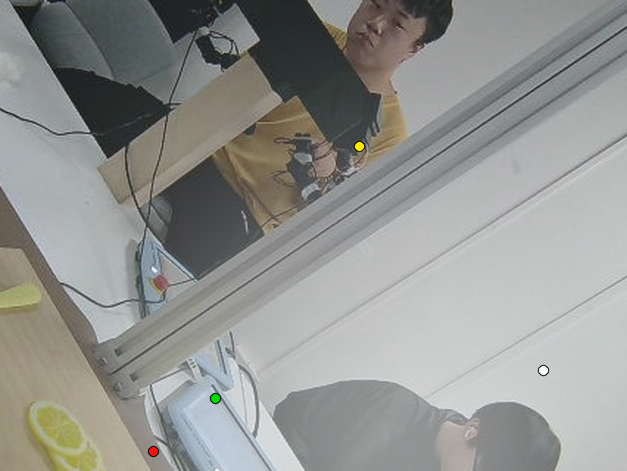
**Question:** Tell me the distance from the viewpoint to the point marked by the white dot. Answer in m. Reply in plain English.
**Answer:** The depth of the point marked by the white dot is 2.53 m.

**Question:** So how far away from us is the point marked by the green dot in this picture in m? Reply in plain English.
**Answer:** The range from the camera to the point marked by the green dot is 1.15 m.

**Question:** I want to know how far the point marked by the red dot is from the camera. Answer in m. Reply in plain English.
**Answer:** The z-distance from the camera to the point marked by the red dot is 0.72 m.

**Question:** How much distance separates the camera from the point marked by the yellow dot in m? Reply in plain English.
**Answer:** The camera's distance to the point marked by the yellow dot comes out to 1.35 m.

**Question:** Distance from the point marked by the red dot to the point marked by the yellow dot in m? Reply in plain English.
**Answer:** The distance separating the point marked by the yellow dot and the point marked by the red dot is roughly 0.80 m.

